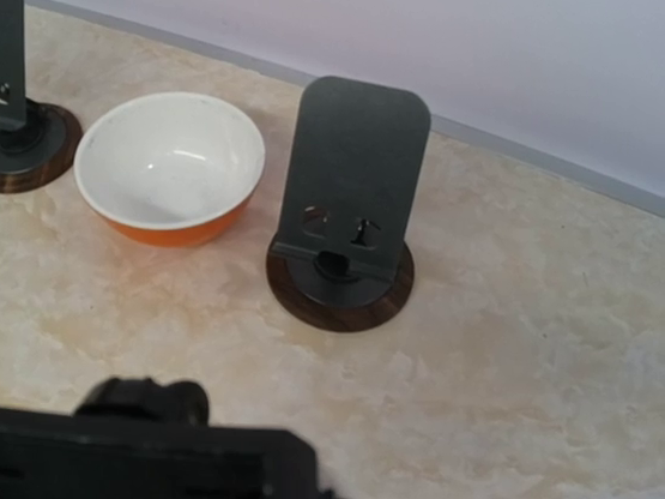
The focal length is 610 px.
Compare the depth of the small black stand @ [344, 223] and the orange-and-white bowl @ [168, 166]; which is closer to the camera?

The small black stand.

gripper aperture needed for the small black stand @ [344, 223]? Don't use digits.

Seven centimetres.

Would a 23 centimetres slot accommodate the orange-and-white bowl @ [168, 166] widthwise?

Yes.

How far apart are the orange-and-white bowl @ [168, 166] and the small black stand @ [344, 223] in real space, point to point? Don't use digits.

Fifteen centimetres.

